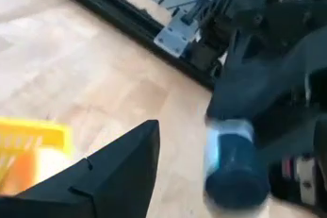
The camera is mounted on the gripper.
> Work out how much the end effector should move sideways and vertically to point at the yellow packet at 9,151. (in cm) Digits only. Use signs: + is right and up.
(-16.2, -7.5)
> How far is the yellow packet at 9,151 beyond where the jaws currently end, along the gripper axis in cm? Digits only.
9.9
